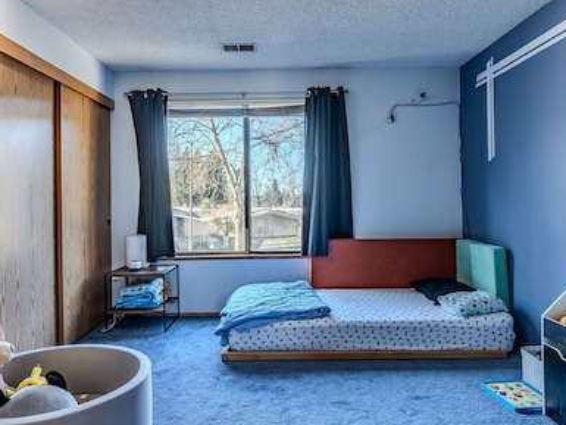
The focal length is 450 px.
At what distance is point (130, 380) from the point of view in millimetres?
2104

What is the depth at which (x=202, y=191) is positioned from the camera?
4347 mm

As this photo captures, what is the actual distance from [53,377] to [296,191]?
2.75 m

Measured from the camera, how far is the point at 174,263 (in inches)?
165

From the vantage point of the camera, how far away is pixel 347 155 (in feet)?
13.8

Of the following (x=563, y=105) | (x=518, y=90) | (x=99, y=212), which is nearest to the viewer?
(x=563, y=105)

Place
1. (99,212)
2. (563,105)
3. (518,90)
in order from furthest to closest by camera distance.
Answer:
(99,212) > (518,90) > (563,105)

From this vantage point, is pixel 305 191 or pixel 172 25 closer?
pixel 172 25

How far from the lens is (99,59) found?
387 cm

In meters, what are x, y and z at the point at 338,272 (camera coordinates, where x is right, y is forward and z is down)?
(0.52, 4.14, 0.56)

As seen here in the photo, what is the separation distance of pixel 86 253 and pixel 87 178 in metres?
0.63

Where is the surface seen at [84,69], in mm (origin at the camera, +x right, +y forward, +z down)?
(-1623, 3613, -1166)

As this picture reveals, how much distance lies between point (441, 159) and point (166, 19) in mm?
2759

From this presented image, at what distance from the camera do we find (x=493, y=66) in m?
3.56

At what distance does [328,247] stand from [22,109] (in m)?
2.69

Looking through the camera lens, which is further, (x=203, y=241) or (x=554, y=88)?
(x=203, y=241)

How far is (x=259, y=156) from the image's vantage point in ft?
14.2

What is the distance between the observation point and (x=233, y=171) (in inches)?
171

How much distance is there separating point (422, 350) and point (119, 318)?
2.66m

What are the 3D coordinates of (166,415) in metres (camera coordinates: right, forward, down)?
(-0.61, 2.34, 1.06)

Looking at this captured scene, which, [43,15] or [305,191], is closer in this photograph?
[43,15]

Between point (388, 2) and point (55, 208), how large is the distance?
8.95ft

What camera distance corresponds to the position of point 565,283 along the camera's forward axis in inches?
106
